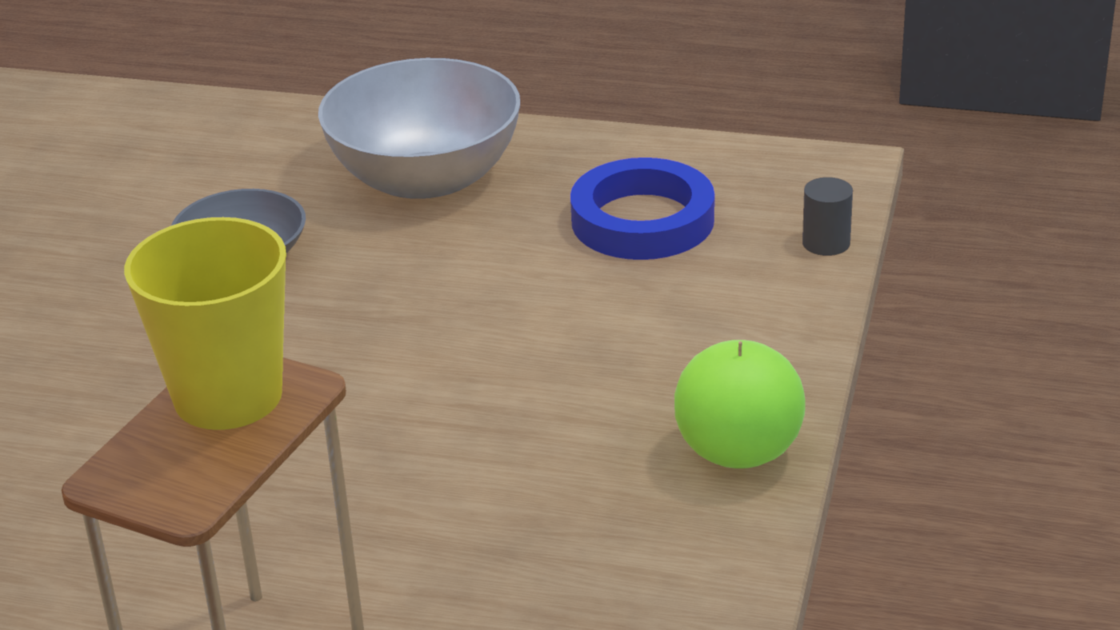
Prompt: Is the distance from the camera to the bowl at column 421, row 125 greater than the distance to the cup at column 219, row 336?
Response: yes

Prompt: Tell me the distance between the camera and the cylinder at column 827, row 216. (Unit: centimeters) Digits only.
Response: 149

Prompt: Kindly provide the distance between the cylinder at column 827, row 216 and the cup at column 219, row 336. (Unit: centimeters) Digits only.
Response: 60

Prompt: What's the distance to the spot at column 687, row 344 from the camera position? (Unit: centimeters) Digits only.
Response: 143

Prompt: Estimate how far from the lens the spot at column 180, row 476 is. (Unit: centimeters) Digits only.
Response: 104

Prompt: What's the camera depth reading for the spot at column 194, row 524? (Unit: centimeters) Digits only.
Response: 101

